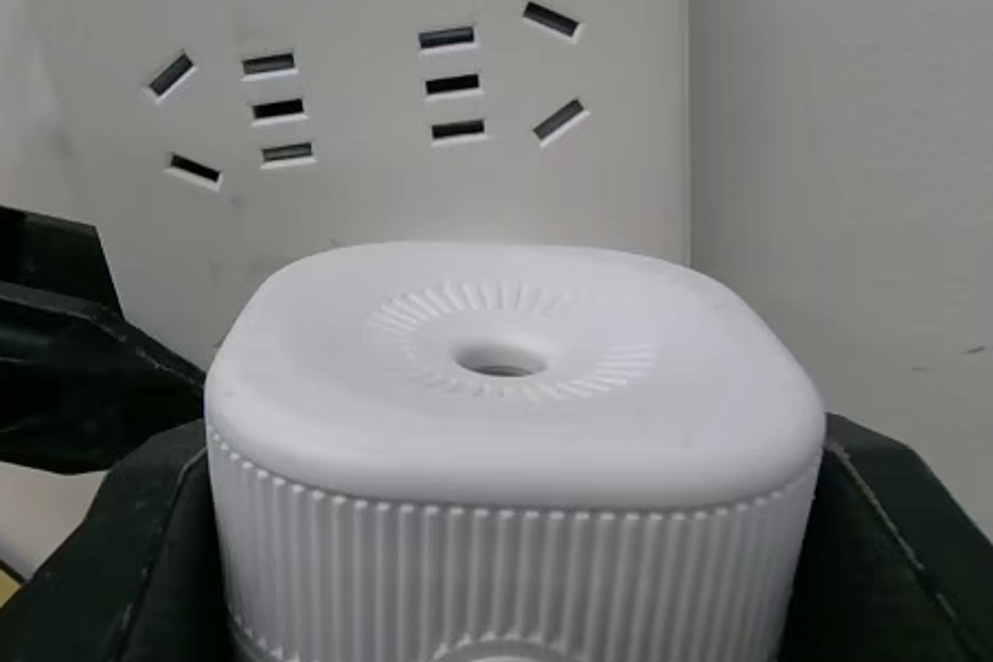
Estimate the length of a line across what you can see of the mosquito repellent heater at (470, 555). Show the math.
Actual size ≈ 5.0 cm
Edge pixels: (222, 555), (801, 555)
Apparent size = 801 − 222 = 579 px
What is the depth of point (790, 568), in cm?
7.4
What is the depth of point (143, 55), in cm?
10.5
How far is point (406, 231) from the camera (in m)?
0.115
